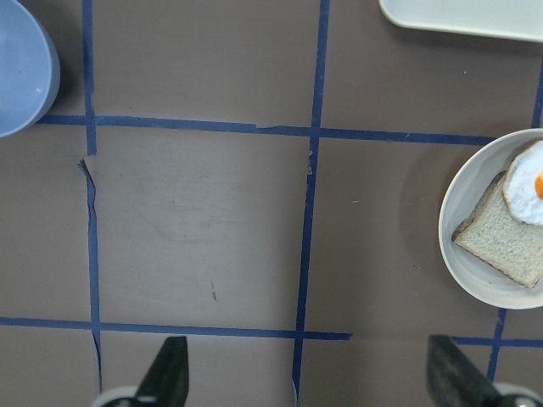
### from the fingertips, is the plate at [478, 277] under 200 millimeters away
No

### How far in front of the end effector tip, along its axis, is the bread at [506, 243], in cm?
~27.6 centimeters

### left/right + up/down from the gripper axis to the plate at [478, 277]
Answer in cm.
22.0 centimeters right, 5.9 centimeters down

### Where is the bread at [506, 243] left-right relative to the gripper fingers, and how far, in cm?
24.2 centimeters right

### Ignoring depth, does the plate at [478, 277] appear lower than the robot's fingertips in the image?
No

